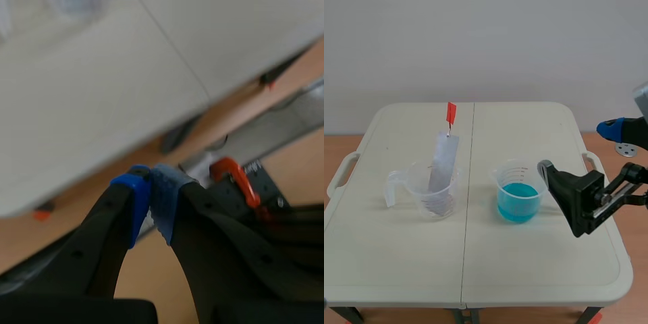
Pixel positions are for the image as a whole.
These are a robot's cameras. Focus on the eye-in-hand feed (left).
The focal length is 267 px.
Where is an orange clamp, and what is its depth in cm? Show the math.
Location: (242, 180)
Endpoints: (216, 162), (259, 205)
Span in the image = √((259 - 216)² + (205 - 162)²) = 61 px
True span ≈ 10.5 cm
Distance from the camera = focal length × true span / span in the image = 267 × 10.5 / 61 = 46.0 cm
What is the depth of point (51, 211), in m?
0.438
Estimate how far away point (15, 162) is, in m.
0.256
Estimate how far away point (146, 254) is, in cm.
44.2
